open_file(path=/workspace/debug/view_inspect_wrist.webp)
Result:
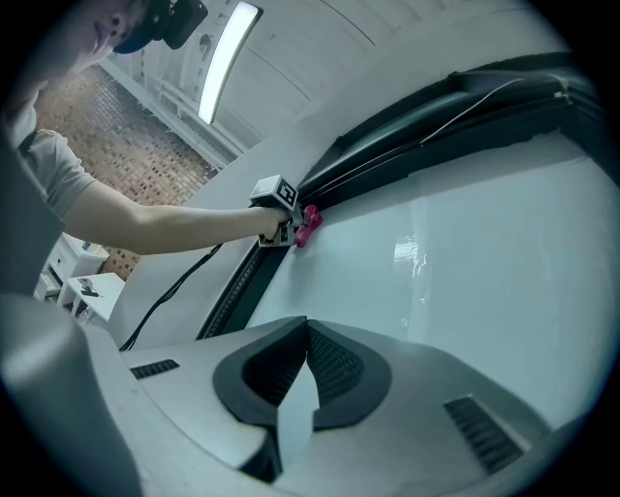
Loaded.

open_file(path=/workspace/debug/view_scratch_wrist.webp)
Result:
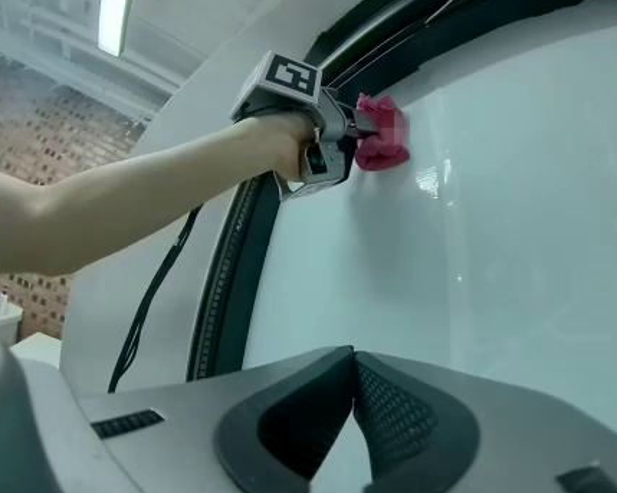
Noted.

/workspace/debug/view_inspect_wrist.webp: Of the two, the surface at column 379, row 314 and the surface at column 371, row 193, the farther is the surface at column 371, row 193.
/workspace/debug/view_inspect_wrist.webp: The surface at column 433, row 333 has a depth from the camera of 11 cm.
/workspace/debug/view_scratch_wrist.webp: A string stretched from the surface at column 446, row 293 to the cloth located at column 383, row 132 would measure 23 cm.
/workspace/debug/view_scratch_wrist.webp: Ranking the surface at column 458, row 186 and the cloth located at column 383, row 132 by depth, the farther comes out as the cloth located at column 383, row 132.
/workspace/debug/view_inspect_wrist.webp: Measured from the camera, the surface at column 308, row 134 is 81 cm away.
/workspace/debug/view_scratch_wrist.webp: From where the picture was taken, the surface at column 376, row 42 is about 27 cm away.
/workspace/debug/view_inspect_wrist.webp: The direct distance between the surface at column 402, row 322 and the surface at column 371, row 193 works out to 32 cm.
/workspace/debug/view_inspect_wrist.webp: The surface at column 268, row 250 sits 46 cm from the camera.
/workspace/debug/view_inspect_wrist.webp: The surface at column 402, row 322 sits 14 cm from the camera.
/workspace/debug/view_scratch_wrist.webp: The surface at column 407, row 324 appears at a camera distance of 18 cm.
